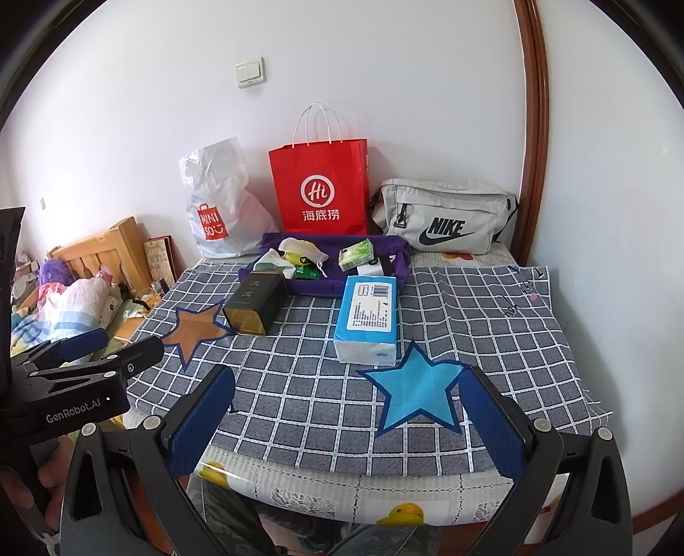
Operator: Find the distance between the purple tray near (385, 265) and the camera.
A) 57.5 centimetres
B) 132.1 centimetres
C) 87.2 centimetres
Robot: A)
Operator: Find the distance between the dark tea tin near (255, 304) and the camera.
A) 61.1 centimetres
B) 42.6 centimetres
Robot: B)
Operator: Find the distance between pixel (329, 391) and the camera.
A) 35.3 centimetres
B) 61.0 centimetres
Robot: A)
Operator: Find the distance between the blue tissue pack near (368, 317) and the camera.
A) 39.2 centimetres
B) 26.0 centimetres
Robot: A)
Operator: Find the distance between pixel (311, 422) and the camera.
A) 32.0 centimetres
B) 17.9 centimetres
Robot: A)
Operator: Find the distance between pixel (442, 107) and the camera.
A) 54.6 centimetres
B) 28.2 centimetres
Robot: A)
